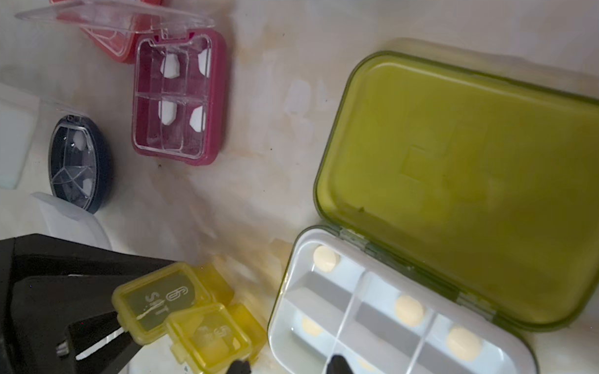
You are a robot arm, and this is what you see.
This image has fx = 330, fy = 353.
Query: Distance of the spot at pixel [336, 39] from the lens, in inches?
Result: 6.1 inches.
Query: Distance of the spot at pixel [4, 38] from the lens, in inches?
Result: 13.2 inches.
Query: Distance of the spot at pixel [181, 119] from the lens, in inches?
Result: 7.7 inches.
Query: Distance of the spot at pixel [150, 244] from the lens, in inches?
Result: 8.9 inches.
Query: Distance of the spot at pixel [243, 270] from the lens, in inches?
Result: 7.3 inches.
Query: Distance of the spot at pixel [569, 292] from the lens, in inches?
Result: 4.4 inches.
